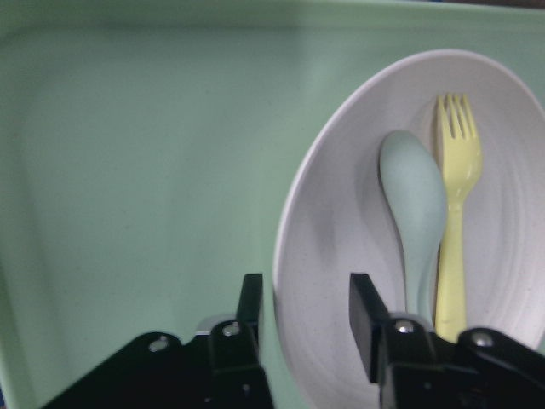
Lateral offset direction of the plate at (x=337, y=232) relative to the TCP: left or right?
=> Relative to my fingers, the plate at (x=337, y=232) is on my right.
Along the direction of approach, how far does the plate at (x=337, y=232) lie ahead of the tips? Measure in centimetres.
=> Only counting the approach direction, the plate at (x=337, y=232) is forward of the fingertip plane by 3.9cm.
